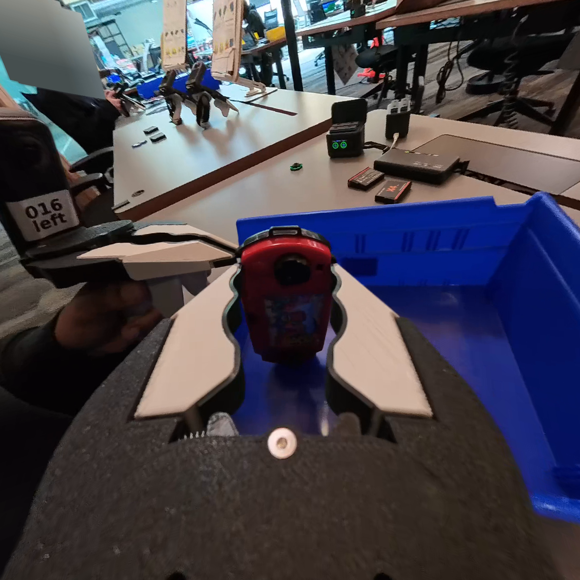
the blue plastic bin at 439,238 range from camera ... 9.4 inches
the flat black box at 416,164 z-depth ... 16.4 inches
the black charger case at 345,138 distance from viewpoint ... 20.2 inches
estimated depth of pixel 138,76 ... 138.1 inches
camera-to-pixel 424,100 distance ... 101.0 inches
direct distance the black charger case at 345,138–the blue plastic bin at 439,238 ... 15.2 inches
